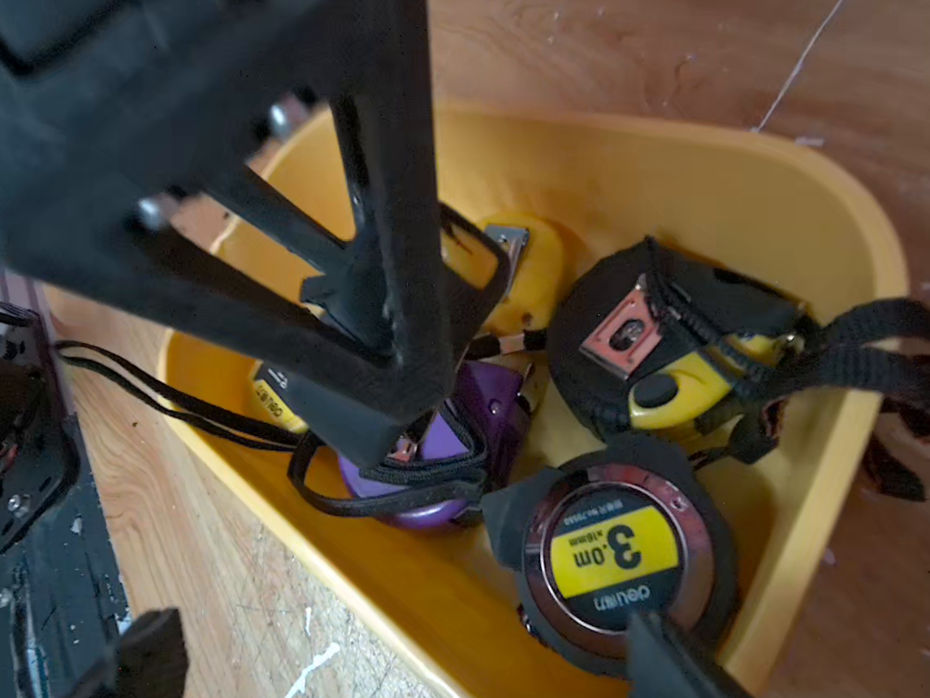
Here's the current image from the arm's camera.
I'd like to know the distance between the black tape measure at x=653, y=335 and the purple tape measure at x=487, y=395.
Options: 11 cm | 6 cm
6 cm
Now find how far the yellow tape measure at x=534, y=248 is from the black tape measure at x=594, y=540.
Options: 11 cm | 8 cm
11 cm
